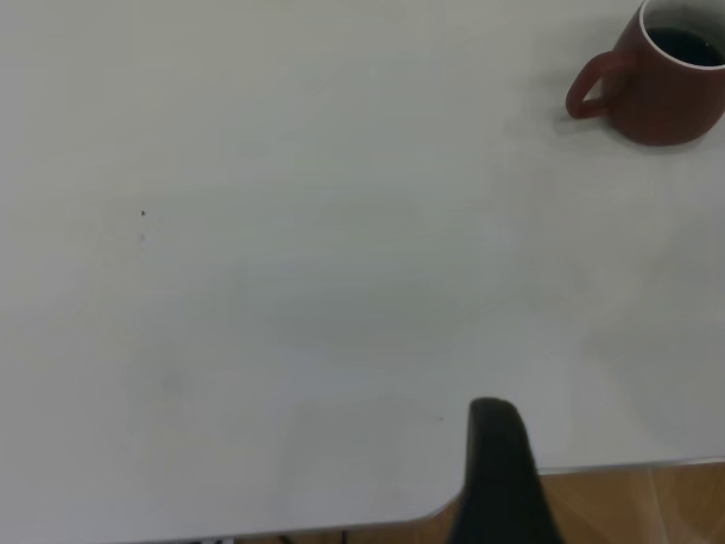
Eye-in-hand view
What is the direct line distance between the spot at [146, 417] and the spot at [637, 33] (mm)? No need to be exact.
Answer: 434 mm
I want the one farther from the camera, the spot at [114, 541] or the spot at [686, 133].
Answer: the spot at [686, 133]
What's nearer the camera in this picture, the spot at [392, 162] or the spot at [319, 369]?
Answer: the spot at [319, 369]
Tell me how far into the scene the spot at [159, 405] sits, measured from the camera. Measure in mm. No need to be exact.
Answer: 482 mm
Work out how far the spot at [146, 417] is from the camera's viewpoint. Measure in mm. No need to be exact.
Answer: 479 mm
How far is it from the spot at [392, 162] over to the spot at [114, 541] (mm)? No need to be exact.
Answer: 327 mm
Tell me the distance from the viewpoint to the spot at [637, 33]. Measure in mm. No need to be exact.
Answer: 529 mm
